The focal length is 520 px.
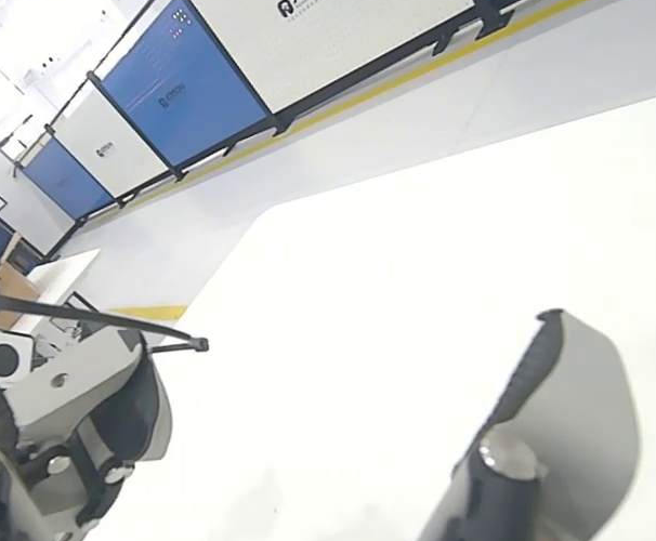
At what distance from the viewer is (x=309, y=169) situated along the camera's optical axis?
248.7 centimetres

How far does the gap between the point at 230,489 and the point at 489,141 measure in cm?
163.2

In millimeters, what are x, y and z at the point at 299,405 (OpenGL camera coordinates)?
(-23, -111, -387)

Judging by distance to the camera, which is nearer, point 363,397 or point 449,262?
point 363,397

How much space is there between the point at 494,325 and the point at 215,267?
209.5 centimetres

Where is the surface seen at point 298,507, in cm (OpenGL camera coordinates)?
(-1.9, -16.0, -31.1)

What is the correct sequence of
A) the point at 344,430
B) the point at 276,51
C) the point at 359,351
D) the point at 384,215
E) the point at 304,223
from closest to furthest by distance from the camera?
the point at 344,430 < the point at 359,351 < the point at 384,215 < the point at 304,223 < the point at 276,51

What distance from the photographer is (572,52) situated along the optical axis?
6.120 feet

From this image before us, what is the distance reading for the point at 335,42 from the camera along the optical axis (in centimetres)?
273.6

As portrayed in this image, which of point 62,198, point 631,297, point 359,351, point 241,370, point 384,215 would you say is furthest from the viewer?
point 62,198

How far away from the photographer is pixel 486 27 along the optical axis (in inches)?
94.78

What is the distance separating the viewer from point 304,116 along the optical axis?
3.07m

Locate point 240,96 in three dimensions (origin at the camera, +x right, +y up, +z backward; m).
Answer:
(-0.571, 1.092, -3.217)

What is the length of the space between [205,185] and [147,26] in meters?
1.04

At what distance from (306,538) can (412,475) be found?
3.04 inches

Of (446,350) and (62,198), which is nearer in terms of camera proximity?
(446,350)

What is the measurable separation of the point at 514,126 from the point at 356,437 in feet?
5.35

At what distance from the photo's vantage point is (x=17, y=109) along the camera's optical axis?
500.0 centimetres

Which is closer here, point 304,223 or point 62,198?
point 304,223

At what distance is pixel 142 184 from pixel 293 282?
165.16 inches

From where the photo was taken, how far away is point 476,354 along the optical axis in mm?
334

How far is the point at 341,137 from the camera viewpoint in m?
2.54

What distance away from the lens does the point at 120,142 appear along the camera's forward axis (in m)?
4.02
